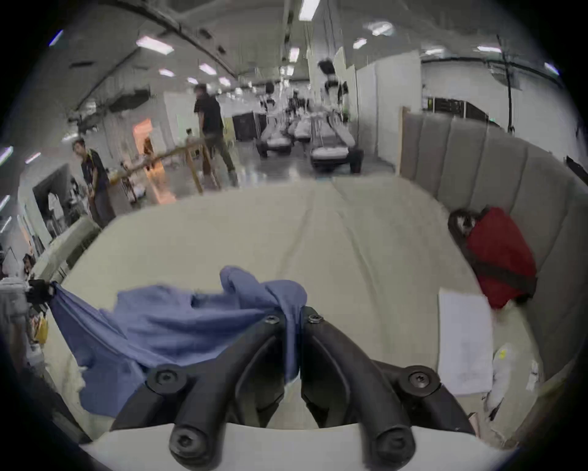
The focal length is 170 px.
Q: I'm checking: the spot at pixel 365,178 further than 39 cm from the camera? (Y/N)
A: Y
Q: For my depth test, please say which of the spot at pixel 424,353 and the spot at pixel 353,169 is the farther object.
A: spot at pixel 353,169
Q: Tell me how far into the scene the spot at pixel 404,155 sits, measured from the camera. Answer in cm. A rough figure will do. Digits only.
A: 69
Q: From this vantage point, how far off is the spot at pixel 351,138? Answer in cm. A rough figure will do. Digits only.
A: 196
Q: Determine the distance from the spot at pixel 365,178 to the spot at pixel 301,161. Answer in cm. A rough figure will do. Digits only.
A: 237
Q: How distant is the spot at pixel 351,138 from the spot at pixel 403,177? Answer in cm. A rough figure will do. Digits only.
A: 156
